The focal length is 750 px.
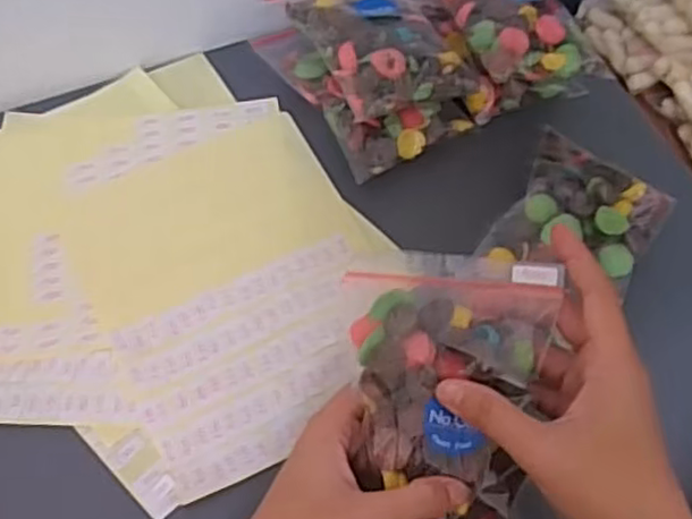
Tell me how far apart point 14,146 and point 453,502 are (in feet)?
1.160

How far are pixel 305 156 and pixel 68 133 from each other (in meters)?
0.155

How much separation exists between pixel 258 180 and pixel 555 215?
187mm

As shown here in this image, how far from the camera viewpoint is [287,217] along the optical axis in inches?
18.80

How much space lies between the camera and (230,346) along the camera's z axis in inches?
16.82

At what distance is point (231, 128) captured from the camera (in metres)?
0.502

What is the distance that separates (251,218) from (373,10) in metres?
0.147

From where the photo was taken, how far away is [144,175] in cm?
48.1

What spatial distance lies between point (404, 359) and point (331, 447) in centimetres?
5.2

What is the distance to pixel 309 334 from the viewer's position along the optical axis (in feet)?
1.418

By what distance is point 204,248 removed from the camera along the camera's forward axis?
463 millimetres

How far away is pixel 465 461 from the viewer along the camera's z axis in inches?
12.78

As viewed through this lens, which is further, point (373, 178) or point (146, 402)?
point (373, 178)

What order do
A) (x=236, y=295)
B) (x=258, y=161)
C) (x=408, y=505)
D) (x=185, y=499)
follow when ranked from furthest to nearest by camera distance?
(x=258, y=161), (x=236, y=295), (x=185, y=499), (x=408, y=505)

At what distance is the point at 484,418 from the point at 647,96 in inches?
14.02

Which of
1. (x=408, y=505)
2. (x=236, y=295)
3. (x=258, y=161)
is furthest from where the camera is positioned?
(x=258, y=161)

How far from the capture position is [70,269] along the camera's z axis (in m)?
0.439

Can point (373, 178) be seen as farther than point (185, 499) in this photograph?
Yes

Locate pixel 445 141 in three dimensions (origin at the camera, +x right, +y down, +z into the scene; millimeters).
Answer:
(64, -76, 489)

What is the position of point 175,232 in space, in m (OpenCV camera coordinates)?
(-0.106, -0.016, 0.465)

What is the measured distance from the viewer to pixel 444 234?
0.471 metres

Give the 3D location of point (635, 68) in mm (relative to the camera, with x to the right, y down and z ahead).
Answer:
(214, -141, 565)

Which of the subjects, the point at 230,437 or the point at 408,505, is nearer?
the point at 408,505
